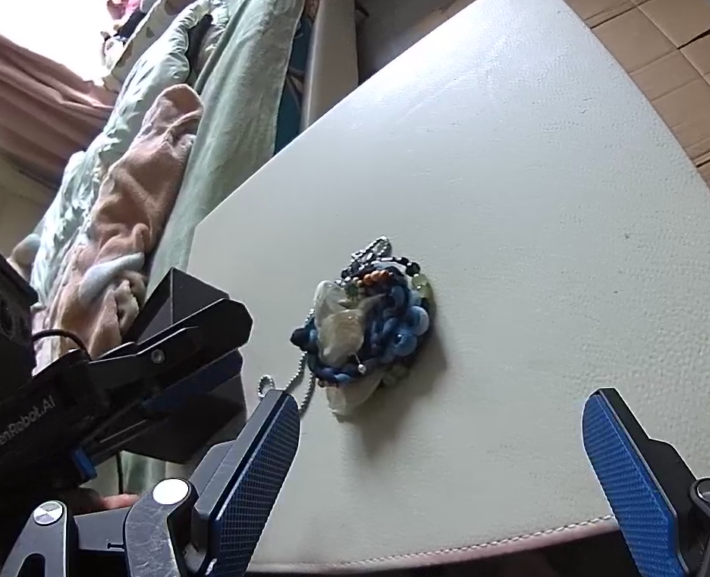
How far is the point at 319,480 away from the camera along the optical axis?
24.2 centimetres

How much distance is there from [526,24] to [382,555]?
0.322 metres

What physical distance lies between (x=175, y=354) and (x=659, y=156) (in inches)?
8.27

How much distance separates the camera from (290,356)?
30.4 cm

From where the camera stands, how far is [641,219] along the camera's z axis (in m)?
0.162

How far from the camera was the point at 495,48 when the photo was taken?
10.68 inches

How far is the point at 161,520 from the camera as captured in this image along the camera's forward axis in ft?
0.236

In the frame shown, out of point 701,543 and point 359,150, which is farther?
point 359,150

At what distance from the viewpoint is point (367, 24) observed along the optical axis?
59.61 inches

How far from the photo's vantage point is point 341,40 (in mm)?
1180

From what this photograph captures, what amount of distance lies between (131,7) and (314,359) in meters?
2.734

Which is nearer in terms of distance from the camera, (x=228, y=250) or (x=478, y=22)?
(x=478, y=22)

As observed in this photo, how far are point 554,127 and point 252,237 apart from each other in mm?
276

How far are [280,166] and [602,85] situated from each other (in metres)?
0.302

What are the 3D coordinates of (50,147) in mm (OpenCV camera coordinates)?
(-1637, -698, 1996)

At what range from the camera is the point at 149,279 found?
1.925ft

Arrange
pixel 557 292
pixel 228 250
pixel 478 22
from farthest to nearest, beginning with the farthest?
1. pixel 228 250
2. pixel 478 22
3. pixel 557 292

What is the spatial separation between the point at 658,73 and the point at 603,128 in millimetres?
673

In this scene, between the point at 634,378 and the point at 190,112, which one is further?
the point at 190,112

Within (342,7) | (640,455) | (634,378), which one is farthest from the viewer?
(342,7)

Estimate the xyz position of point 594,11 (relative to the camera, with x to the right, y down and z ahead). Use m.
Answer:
(0.499, -0.614, 0.792)

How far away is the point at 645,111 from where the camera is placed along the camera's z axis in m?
0.173

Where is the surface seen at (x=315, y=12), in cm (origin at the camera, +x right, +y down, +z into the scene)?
(-13.9, -76.7, 115.1)
